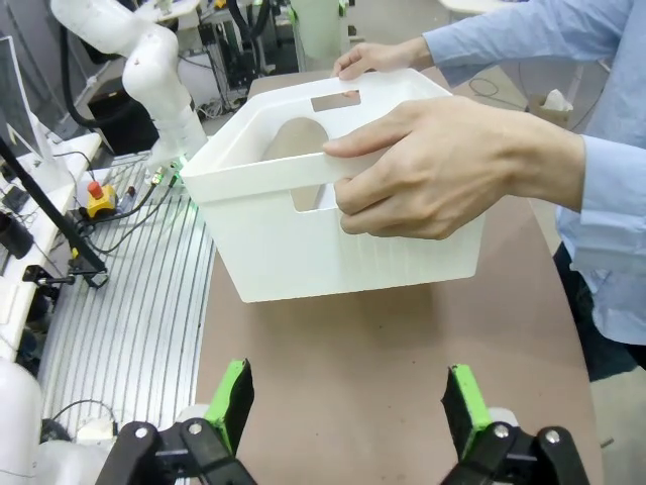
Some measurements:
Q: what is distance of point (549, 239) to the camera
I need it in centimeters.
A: 161.0 cm
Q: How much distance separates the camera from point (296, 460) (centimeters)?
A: 42.5 cm
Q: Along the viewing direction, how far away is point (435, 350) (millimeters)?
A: 491 mm
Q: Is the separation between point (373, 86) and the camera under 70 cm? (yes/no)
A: Yes
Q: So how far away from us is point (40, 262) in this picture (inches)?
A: 28.3 in
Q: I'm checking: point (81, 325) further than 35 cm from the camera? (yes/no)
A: Yes
